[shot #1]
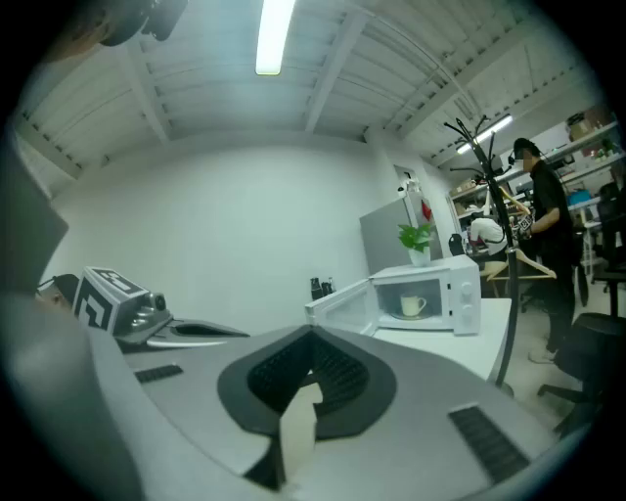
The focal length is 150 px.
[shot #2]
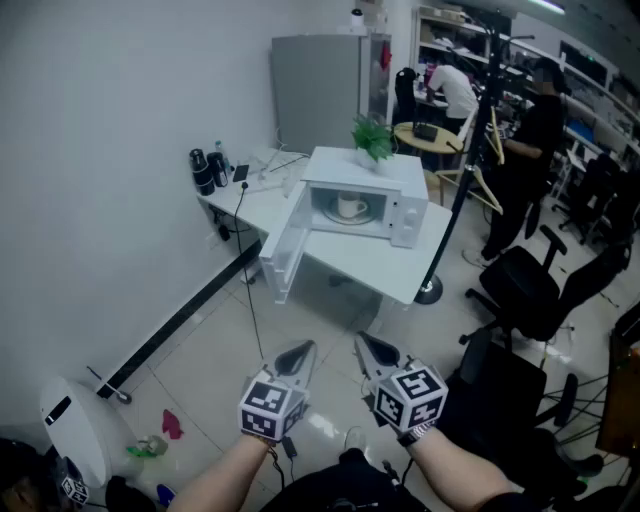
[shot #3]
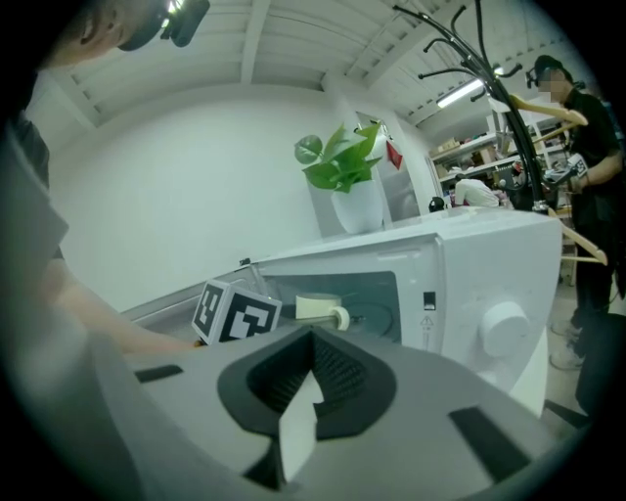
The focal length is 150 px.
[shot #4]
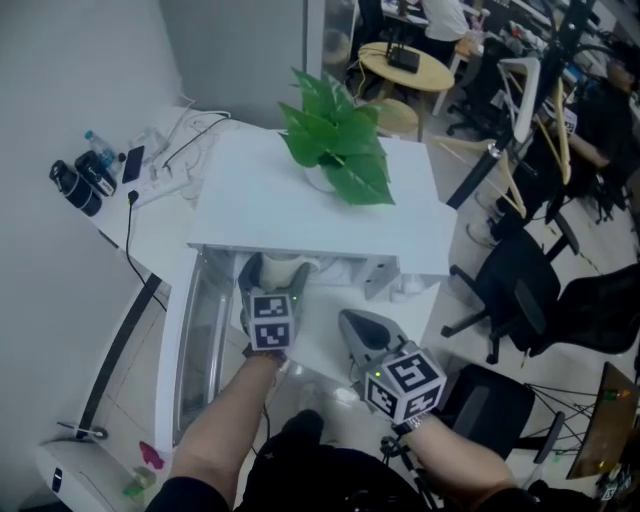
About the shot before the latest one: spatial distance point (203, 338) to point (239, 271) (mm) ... 192
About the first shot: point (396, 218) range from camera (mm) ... 1059
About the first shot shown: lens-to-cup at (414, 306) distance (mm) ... 536
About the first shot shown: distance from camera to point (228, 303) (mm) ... 999
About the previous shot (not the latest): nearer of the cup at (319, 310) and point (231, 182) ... cup at (319, 310)
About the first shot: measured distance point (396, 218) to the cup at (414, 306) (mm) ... 751
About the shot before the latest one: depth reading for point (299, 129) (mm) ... 1100
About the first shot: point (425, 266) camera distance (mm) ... 534
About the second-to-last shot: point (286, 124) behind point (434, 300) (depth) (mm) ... 938
